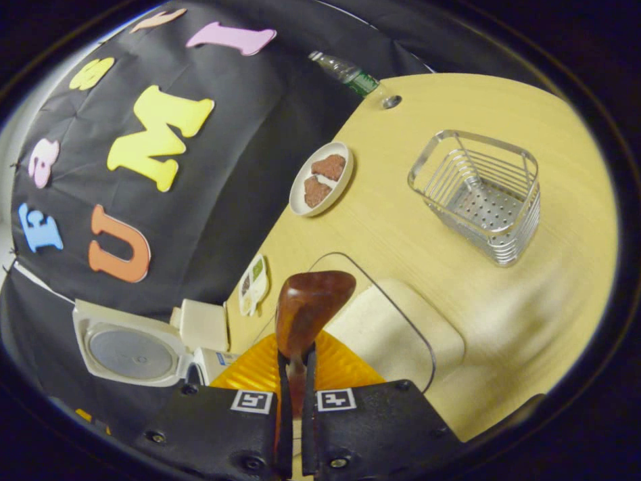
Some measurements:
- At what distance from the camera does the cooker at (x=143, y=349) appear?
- Approximately 23.2cm
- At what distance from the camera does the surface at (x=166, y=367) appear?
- Approximately 26.6cm
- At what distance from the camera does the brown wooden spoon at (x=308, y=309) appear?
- Approximately 8.0cm
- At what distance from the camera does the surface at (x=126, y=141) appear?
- Approximately 41.0cm
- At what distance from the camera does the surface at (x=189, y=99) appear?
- Approximately 42.3cm
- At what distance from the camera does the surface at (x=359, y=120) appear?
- Approximately 49.2cm
